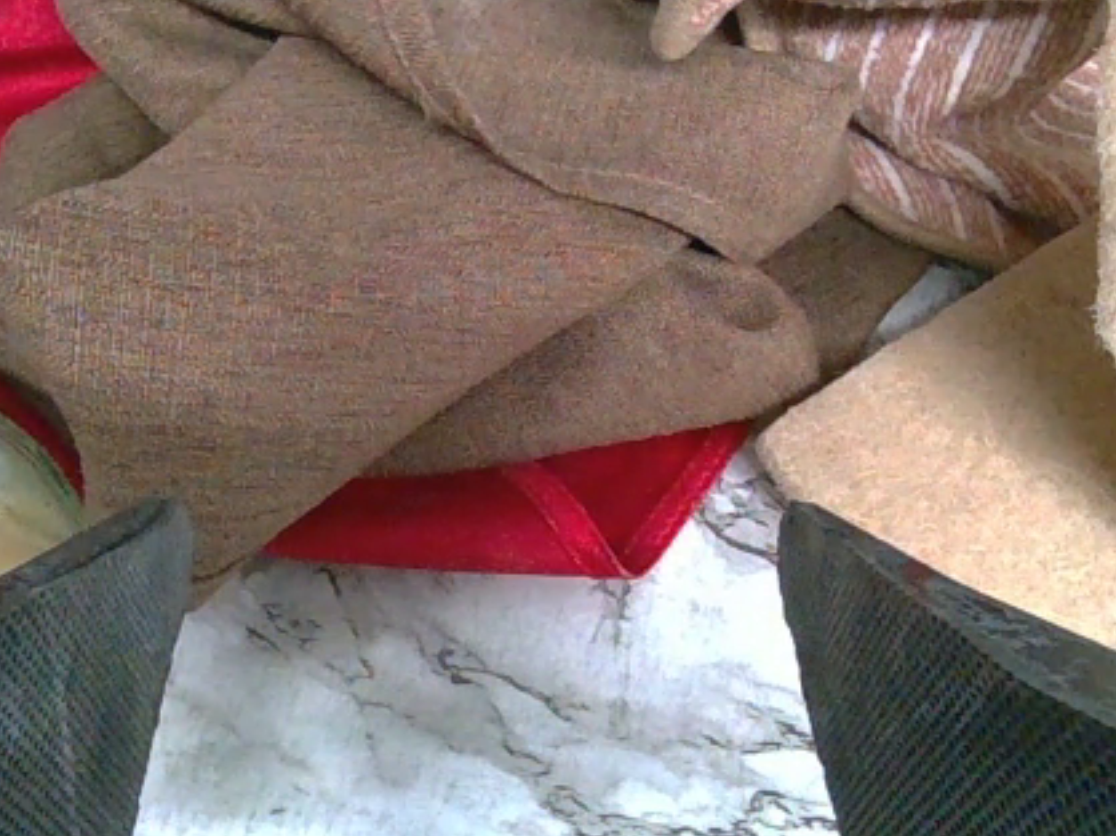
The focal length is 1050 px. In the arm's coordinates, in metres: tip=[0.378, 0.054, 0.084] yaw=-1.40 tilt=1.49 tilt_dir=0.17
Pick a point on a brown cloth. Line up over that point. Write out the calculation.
Brown cloth: pixel (380, 206)
Where the gripper would land: (443, 705)
Error right in the picture ≈ -0.015 m
Error up in the picture ≈ 0.077 m
Picture right, in the arm's axes = (cos(yaw), sin(yaw)) = (cos(-1.40), sin(-1.40)) = (0.170, -0.985)
Picture up, in the arm's axes = (-sin(yaw), cos(yaw)) = (0.985, 0.170)
Move = error right × picture right + error up × picture up = -0.015 × (0.170, -0.985) + 0.077 × (0.985, 0.170) = (0.073, 0.028) m
Target = tip + move = (0.378, 0.054) + (0.073, 0.028) = (0.451, 0.082) m
Length of the move = √(0.073² + 0.028²) = 0.078 m
Already lined up (within 0.02 m)? 0.078 ≥ 0.02, so no
